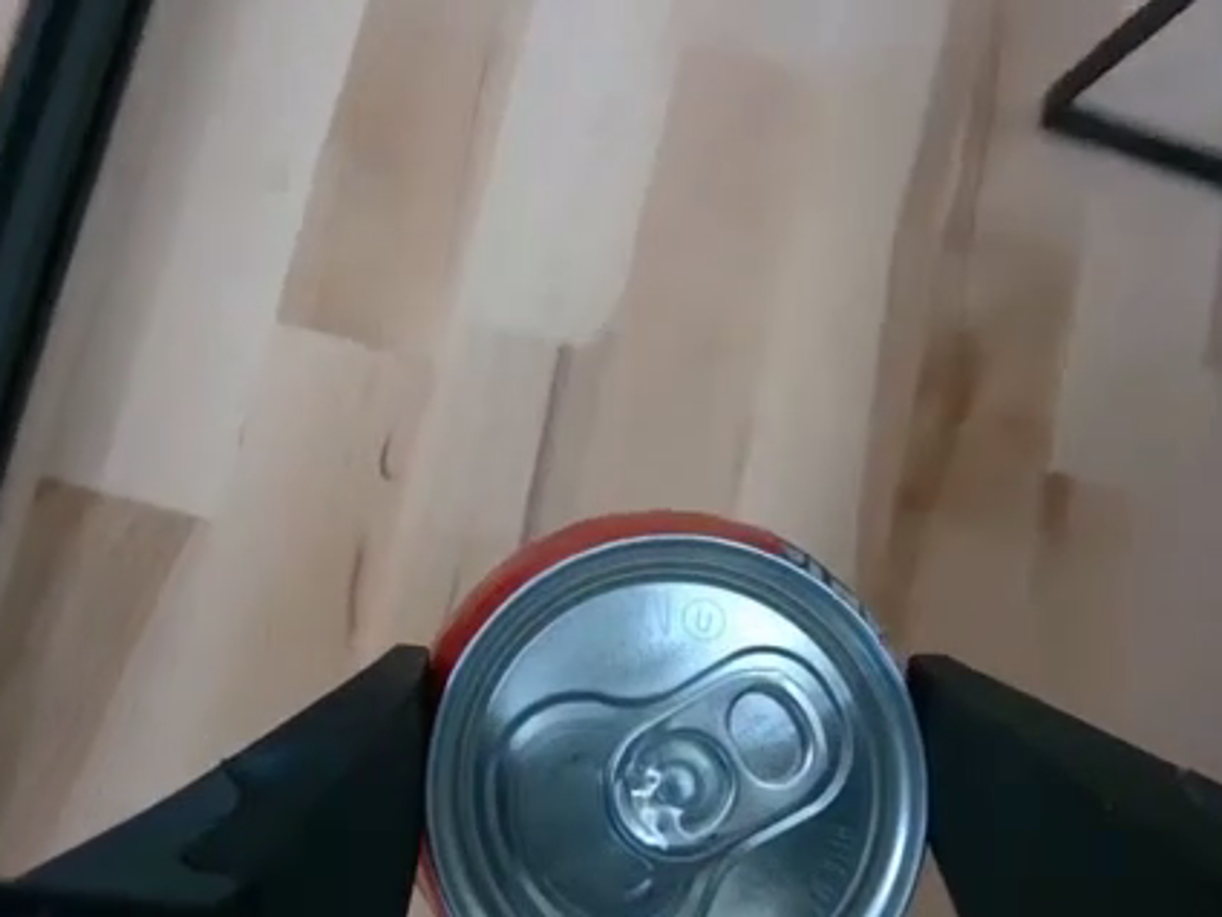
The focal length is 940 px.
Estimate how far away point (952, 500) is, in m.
0.256
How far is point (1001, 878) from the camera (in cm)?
8.5
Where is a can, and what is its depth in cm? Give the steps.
Location: (678, 762)
Edges: (431, 762), (923, 790)
Apparent size = √((923 - 431)² + (790 - 762)²) = 493 px
Real size ≈ 5.0 cm
Distance = focal length · real size / apparent size = 940 · 5.0 / 493 = 9.5 cm
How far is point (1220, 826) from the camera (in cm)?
6.5
